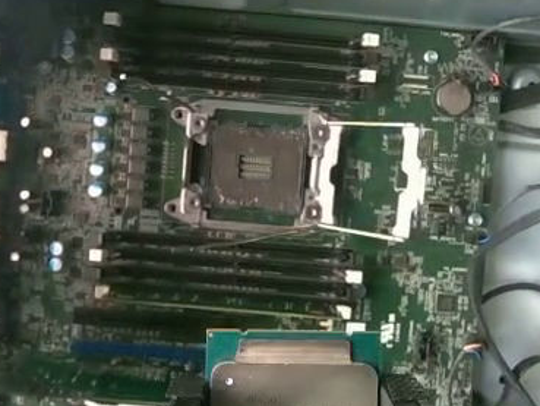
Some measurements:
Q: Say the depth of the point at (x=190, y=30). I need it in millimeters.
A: roughly 340 mm
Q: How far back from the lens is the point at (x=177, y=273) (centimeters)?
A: roughly 34.8 cm
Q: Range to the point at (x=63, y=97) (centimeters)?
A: roughly 34.2 cm
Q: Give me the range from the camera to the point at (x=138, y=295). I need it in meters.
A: roughly 0.349 m
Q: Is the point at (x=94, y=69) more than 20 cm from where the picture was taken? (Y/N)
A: Y
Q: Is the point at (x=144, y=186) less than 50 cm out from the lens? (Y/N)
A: Y
